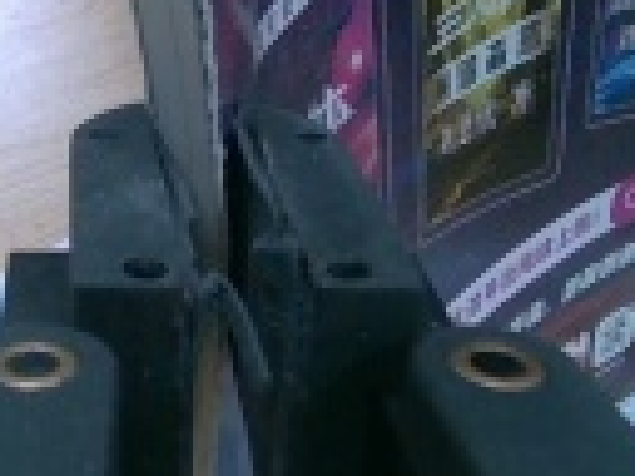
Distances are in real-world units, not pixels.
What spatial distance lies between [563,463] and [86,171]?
0.148 ft

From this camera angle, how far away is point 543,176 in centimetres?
20.3

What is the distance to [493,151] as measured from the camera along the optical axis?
0.189 m

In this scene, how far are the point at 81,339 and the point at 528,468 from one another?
1.12 inches

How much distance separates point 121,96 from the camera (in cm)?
34.6

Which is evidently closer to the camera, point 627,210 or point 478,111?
point 478,111

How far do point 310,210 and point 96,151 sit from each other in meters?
0.021

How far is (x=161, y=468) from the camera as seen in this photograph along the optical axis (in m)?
0.081

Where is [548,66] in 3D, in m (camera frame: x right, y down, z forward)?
(0.037, -0.029, 0.187)

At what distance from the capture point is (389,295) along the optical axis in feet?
0.261

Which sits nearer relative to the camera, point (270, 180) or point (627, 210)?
point (270, 180)

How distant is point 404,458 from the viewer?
0.081m

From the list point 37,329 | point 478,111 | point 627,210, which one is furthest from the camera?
point 627,210

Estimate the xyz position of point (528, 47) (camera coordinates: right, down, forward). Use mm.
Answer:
(33, -31, 182)

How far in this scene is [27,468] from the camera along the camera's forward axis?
61mm

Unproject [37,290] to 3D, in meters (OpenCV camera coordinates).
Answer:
(-0.023, 0.004, 0.086)

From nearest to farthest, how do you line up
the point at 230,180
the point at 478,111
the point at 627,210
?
1. the point at 230,180
2. the point at 478,111
3. the point at 627,210

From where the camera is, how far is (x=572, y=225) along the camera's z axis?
0.218m

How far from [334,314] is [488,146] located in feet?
0.372

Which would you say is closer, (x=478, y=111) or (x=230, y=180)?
(x=230, y=180)

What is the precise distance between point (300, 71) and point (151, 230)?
45 mm

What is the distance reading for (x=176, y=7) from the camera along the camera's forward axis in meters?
0.086
